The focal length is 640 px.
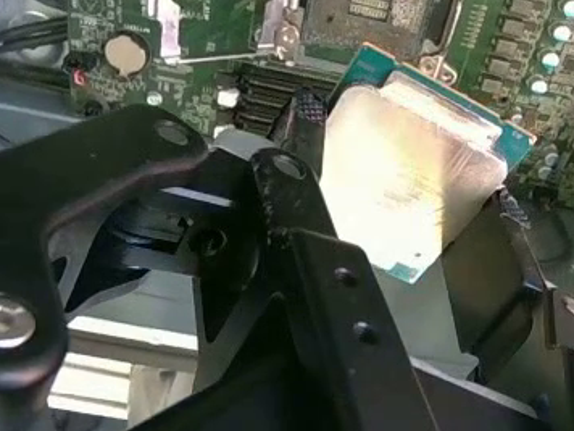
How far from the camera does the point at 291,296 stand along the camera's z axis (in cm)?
8.4

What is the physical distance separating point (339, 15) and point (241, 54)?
0.054 meters

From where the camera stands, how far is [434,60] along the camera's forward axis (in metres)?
0.309

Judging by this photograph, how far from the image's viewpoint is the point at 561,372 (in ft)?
0.302

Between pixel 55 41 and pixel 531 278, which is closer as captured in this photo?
pixel 531 278

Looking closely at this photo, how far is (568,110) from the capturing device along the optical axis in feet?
1.050

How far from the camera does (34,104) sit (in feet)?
1.163

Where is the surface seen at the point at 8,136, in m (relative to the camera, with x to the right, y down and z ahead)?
(-0.136, -0.039, 0.329)

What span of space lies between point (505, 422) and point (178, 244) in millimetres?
57

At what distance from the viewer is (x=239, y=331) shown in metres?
0.097

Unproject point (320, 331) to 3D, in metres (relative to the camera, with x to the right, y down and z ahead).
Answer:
(0.004, 0.014, 0.076)

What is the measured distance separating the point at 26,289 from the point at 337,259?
0.129 ft

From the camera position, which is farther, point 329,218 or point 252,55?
point 252,55

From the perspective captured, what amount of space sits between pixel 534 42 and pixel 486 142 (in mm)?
196

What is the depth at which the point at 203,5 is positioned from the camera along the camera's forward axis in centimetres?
31.2

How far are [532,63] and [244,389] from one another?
0.929 ft

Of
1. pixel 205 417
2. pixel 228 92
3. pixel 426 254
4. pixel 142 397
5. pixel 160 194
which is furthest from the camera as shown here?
pixel 142 397

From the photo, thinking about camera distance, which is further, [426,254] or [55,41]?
[55,41]

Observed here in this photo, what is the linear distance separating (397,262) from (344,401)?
9.4 centimetres

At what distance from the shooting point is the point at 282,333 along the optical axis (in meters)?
0.086

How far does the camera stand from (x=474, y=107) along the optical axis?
0.441 ft

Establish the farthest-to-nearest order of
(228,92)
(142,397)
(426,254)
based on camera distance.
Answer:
(142,397) > (228,92) > (426,254)

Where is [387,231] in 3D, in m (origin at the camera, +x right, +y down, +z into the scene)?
(0.024, 0.004, 0.153)
